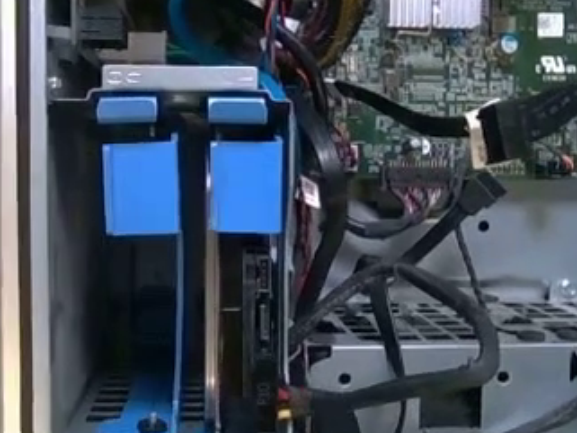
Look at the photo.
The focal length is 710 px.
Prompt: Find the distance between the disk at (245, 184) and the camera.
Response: 202 mm

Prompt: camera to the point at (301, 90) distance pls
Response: 260 mm

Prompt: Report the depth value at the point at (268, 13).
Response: 248 mm

